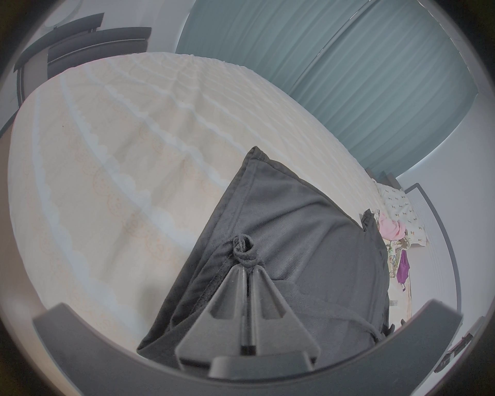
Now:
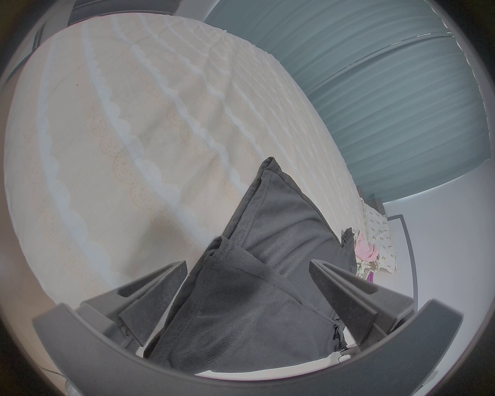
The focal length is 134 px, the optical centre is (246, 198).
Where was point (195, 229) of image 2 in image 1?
[171, 231]
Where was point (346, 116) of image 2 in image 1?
[333, 102]
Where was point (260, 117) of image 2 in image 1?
[237, 118]
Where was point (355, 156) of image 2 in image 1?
[354, 139]
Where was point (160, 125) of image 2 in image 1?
[133, 142]
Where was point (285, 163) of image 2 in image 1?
[272, 154]
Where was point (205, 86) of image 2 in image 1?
[174, 103]
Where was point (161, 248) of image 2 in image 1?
[136, 253]
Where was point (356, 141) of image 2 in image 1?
[350, 123]
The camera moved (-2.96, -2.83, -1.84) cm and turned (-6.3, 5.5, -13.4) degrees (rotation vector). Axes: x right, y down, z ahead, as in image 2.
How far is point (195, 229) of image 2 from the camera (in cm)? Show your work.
Same point in image 1: (171, 231)
Lens distortion: too large to triangulate
Estimated depth ≈ 11.5 cm
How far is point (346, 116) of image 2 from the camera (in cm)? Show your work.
Same point in image 1: (333, 102)
Lens distortion: too large to triangulate
Estimated depth ≈ 105.1 cm
